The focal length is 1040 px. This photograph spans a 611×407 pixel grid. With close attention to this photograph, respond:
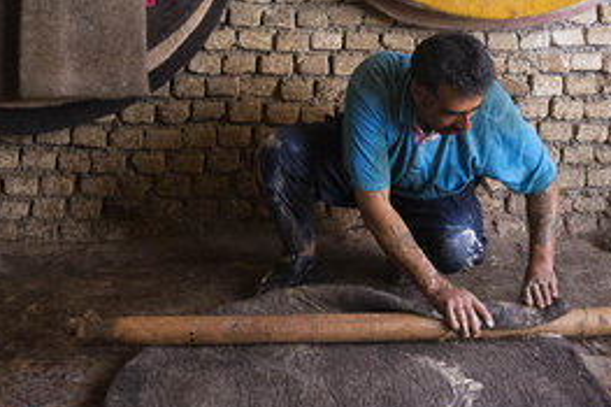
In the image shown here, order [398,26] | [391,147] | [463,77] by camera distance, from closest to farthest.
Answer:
[463,77], [391,147], [398,26]

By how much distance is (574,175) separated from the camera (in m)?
3.92

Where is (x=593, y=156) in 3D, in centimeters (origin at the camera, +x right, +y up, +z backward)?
(110, 18, -391)

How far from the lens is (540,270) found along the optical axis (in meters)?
3.02

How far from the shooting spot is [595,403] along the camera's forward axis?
2585mm

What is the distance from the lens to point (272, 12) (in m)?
3.83

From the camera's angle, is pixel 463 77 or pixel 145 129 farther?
pixel 145 129

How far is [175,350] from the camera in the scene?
114 inches

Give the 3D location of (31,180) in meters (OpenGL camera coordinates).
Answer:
(-1.02, 0.09, -3.98)

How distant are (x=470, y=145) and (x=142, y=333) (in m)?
1.10

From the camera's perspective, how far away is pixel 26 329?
320cm

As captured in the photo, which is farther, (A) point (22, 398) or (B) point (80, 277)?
(B) point (80, 277)

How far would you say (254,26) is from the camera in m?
3.84

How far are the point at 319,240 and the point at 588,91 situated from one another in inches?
46.1

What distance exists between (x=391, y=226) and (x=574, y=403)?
2.33ft

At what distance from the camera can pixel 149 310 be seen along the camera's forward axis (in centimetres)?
335

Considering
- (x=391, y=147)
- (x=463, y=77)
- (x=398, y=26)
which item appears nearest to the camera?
(x=463, y=77)

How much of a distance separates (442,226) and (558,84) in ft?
2.72

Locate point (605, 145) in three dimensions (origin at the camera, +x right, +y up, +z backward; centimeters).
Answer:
(115, 22, -391)

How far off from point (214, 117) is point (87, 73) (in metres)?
0.53

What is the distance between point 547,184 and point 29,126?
1.89m

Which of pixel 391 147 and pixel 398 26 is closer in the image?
pixel 391 147

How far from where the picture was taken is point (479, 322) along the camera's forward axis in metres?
2.83
